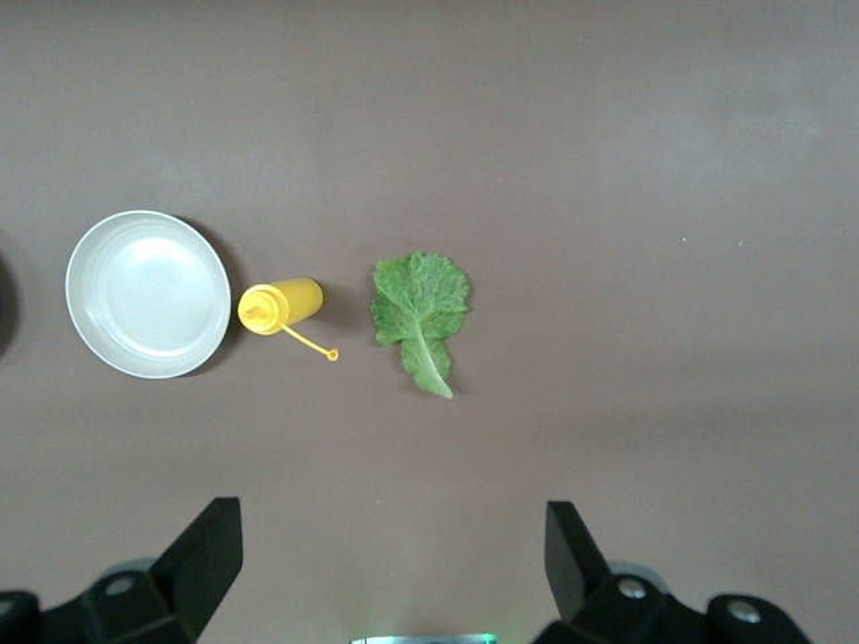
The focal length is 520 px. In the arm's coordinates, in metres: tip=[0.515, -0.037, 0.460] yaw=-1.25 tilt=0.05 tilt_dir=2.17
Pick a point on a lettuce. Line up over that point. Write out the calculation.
Lettuce: pixel (423, 315)
Going straight down, the gripper lands at: (439, 324)
Gap right in the picture ≈ -0.018 m
Gap up in the picture ≈ 0.012 m
Picture right, in the arm's axes = (cos(yaw), sin(yaw)) = (cos(-1.25), sin(-1.25)) = (0.315, -0.949)
Picture up, in the arm's axes = (-sin(yaw), cos(yaw)) = (0.949, 0.315)
Move = gap right · picture right + gap up · picture up = -0.018 · (0.315, -0.949) + 0.012 · (0.949, 0.315) = (0.006, 0.021) m
Target = tip + move = (0.515, -0.037) + (0.006, 0.021) = (0.521, -0.016) m
Distance to move = √(0.006² + 0.021²) = 0.022 m
Already lined up (within 0.02 m)? 0.022 ≥ 0.02, so no
